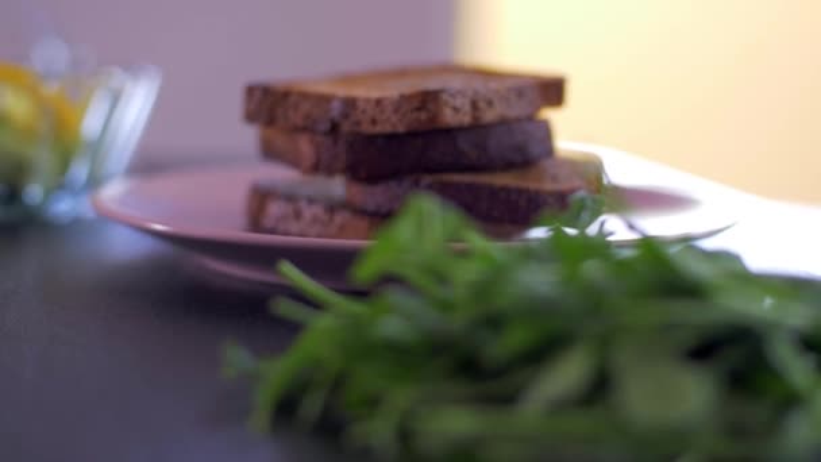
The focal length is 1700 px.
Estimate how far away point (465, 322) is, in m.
0.41
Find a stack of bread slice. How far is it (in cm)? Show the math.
Pixel: (407, 149)
Edges: (263, 154), (574, 162)
Size in the image = √((574 - 263)² + (162 - 154)²) = 311 px
True size ≈ 12.1 cm
Distance = focal length · true size / size in the image = 1700 · 12.1 / 311 = 66.1 cm
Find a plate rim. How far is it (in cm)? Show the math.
Pixel: (269, 239)
Edges: (107, 218), (733, 218)
Size in the image = 733 - 107 = 626 px
True size ≈ 21.6 cm
Distance = focal length · true size / size in the image = 1700 · 21.6 / 626 = 58.7 cm
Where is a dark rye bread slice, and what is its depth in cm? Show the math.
Pixel: (401, 100)
Edges: (245, 108), (563, 92)
Size in the image = √((563 - 245)² + (108 - 92)²) = 318 px
True size ≈ 12.6 cm
Distance = focal length · true size / size in the image = 1700 · 12.6 / 318 = 67.4 cm
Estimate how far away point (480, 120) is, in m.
0.66
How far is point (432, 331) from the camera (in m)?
0.41
